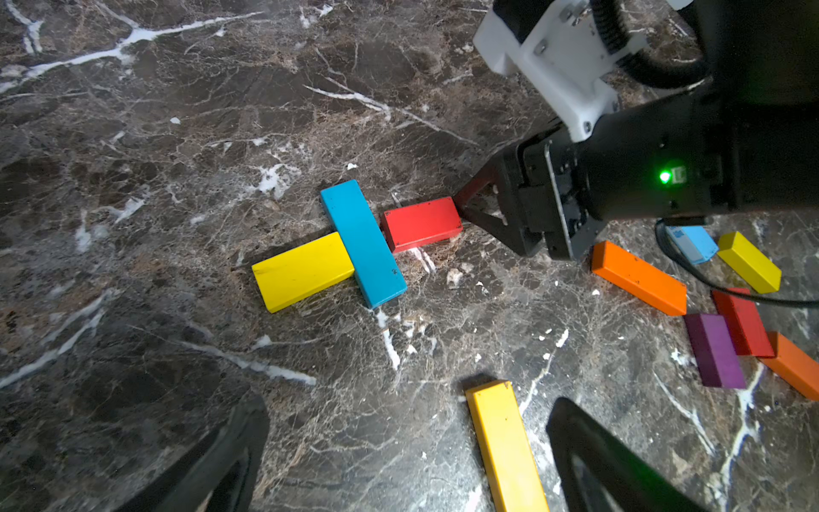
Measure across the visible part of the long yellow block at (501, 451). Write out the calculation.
True size ~ 3.3 cm
Edge pixels: (482, 457), (530, 443)
Size in pixels = sqrt((530 - 482)**2 + (457 - 443)**2) = 50 px
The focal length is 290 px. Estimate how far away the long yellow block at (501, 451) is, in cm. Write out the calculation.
Distance from the camera = focal length * true size / size in pixels = 290 * 3.3 / 50 = 19.1 cm
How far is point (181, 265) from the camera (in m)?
0.189
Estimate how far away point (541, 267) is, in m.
0.255
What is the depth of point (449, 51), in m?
0.319
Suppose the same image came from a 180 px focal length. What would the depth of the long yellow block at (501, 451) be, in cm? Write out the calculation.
Distance from the camera = focal length * true size / size in pixels = 180 * 3.3 / 50 = 11.9 cm
